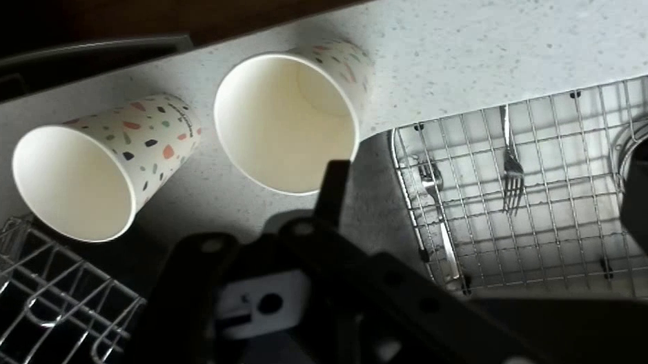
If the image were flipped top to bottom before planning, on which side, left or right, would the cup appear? Left.
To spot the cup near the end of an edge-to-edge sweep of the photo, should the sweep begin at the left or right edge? Right.
